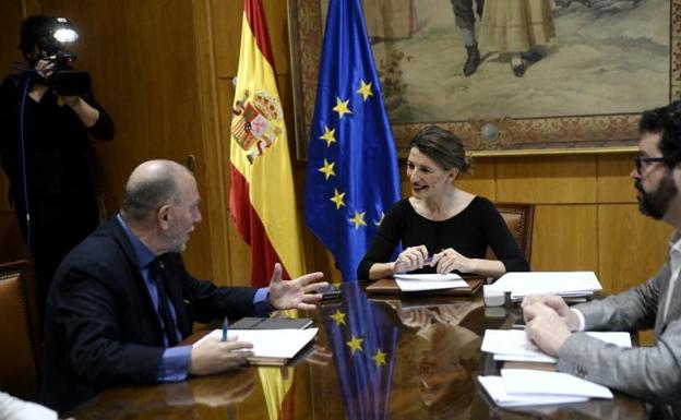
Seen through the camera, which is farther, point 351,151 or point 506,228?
point 351,151

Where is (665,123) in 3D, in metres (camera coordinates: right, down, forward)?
(0.77, -0.20, 1.65)

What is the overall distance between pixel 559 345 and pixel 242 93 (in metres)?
2.71

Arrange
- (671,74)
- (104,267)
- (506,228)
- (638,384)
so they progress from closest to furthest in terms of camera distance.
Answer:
1. (638,384)
2. (104,267)
3. (506,228)
4. (671,74)

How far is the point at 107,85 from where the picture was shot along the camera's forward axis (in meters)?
4.34

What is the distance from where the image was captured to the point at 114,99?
4348 mm

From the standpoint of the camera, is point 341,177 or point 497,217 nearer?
point 497,217

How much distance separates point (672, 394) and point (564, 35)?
253cm

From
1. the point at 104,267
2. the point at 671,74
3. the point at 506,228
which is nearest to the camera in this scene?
the point at 104,267

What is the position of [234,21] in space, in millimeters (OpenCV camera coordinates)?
(-631, -1120, 4117)

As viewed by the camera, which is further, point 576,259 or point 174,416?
point 576,259

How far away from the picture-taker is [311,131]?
12.7 feet

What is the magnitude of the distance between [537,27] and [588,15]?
0.25m

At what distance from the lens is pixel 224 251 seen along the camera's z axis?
14.1 feet

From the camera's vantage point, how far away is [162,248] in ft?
6.34

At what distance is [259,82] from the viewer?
3.85m

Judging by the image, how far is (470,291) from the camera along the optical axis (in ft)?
7.48

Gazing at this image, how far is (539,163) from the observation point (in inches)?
146

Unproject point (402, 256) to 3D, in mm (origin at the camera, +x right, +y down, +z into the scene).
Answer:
(226, 172, 2539)

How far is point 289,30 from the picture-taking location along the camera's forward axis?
4.00 m

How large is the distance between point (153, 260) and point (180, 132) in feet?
8.03

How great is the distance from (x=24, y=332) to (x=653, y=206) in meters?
1.77

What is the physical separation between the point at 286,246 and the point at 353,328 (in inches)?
77.8
